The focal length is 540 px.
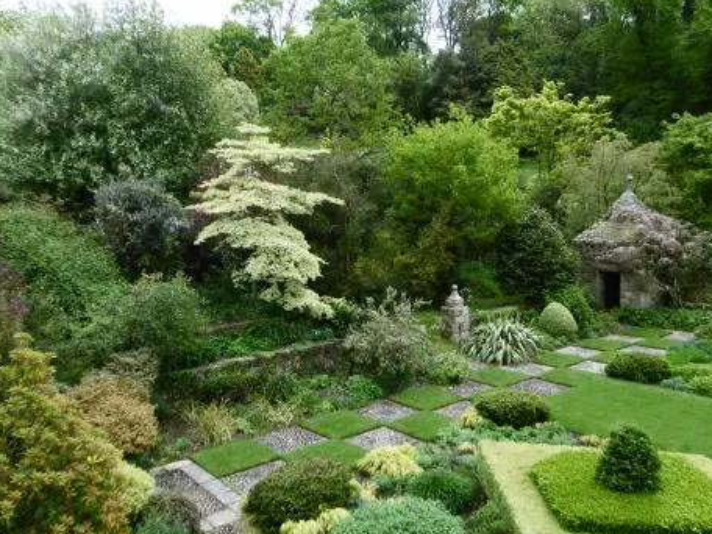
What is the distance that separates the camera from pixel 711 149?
21685 mm

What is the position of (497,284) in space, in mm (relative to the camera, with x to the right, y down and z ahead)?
(5332, 692, 20971)

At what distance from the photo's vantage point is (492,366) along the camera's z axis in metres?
15.3

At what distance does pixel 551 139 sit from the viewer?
27.3m

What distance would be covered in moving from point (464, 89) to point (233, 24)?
18542mm

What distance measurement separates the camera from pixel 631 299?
66.0 ft

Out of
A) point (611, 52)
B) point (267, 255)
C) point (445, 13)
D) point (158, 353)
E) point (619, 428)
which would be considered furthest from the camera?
point (445, 13)

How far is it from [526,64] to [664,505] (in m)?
34.5

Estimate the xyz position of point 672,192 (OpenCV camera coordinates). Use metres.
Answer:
(11.98, -2.82, 21.56)

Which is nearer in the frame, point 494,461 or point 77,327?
point 494,461

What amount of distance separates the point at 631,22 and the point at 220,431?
36640 mm

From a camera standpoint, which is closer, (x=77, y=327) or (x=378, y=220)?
(x=77, y=327)

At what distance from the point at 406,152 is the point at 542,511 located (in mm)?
13361

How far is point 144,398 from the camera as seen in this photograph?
32.2 ft

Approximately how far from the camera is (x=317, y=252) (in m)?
16.5

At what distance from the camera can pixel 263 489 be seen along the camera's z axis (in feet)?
24.8

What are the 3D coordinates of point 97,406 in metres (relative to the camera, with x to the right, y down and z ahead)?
(-4.32, 2.34, 8.64)

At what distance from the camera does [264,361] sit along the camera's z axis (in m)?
12.7

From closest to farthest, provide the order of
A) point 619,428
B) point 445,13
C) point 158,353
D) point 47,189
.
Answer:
point 619,428 < point 158,353 < point 47,189 < point 445,13

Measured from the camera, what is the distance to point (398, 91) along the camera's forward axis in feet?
129

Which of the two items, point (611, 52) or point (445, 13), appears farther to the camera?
point (445, 13)

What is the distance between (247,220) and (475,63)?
3091cm

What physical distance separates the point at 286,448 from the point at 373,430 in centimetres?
192
